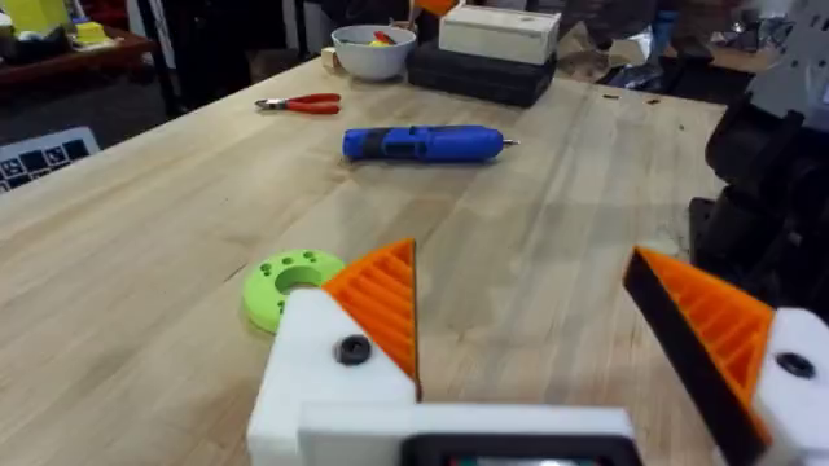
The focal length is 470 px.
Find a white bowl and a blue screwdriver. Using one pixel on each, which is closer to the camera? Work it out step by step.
White bowl: at (372, 64), depth ≈ 81.6 cm
Blue screwdriver: at (430, 144), depth ≈ 58.9 cm
Comparison: 58.9 < 81.6
Answer: blue screwdriver
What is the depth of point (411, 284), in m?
0.167
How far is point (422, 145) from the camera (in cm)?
59.0
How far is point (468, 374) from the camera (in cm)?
34.8
